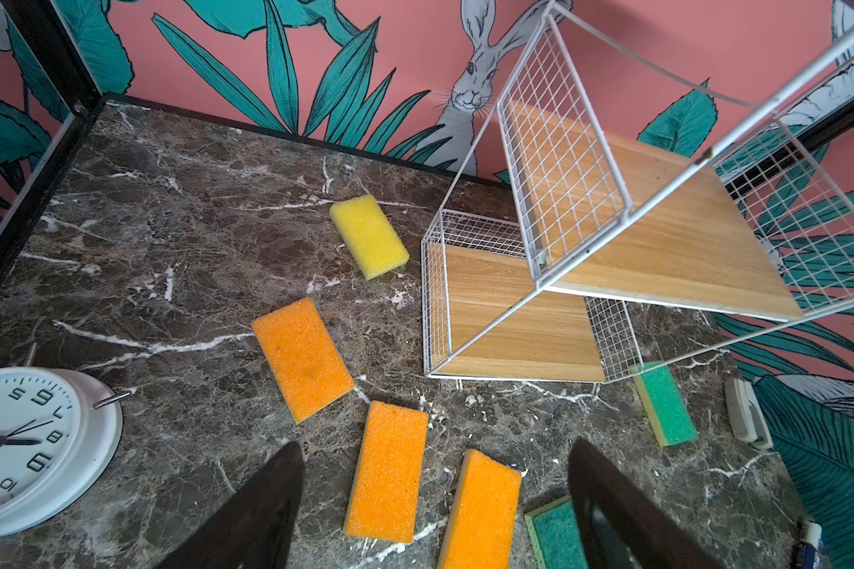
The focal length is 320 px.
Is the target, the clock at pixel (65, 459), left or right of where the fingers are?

left

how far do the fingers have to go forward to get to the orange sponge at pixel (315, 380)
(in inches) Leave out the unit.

8.0

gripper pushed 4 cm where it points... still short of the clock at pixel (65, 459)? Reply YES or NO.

YES.

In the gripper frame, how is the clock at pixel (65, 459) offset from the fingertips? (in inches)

10.9 to the left, 5.3 down, 3.6 forward

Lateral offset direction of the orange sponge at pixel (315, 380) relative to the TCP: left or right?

left

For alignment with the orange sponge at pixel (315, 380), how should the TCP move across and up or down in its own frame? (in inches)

5.2 to the left, 6.6 down

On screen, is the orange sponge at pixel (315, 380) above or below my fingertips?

Above.

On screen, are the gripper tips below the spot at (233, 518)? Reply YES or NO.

NO.

